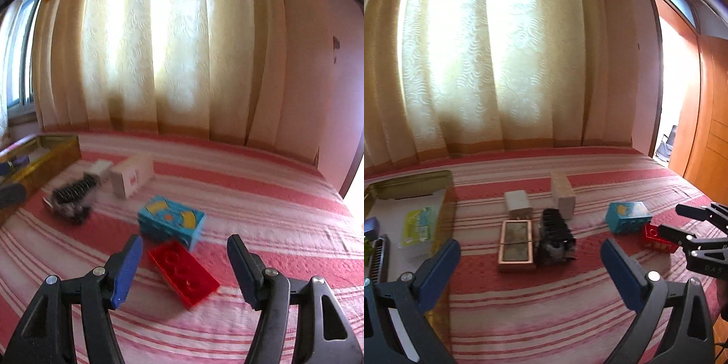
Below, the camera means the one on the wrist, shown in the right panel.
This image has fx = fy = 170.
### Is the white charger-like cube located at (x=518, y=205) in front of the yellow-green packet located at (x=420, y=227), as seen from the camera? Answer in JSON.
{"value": false}

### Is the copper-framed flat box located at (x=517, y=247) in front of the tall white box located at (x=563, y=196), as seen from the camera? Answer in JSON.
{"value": true}

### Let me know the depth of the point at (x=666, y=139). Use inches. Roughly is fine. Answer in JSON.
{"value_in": 138}

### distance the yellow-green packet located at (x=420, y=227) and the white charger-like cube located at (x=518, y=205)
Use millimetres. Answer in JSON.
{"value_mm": 139}

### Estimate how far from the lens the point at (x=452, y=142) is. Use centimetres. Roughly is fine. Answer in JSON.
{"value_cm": 42}

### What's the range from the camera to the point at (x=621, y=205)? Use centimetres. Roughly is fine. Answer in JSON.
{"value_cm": 24}

